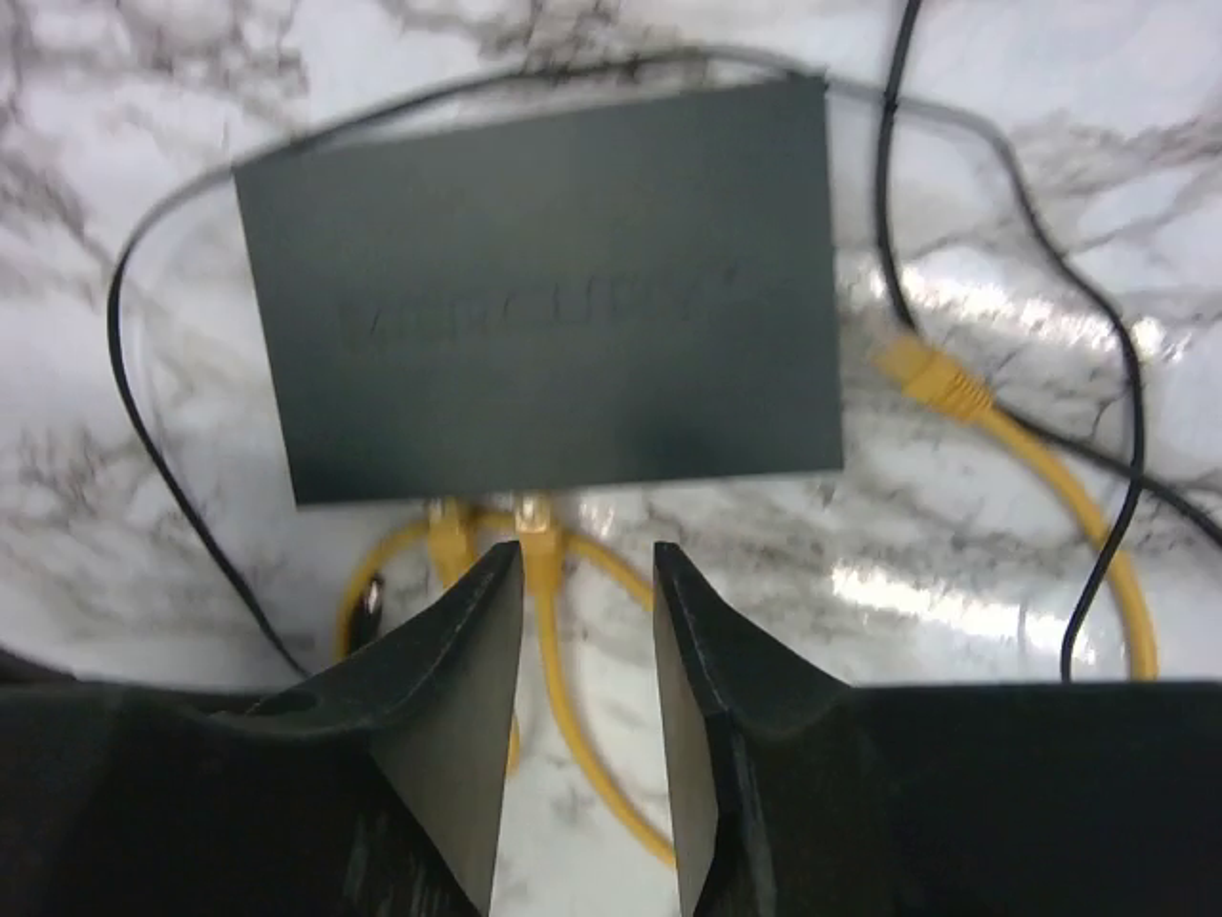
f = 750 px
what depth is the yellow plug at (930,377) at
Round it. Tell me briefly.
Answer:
21 cm from the camera.
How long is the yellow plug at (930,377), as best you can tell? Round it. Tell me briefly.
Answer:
Roughly 3 cm at its longest.
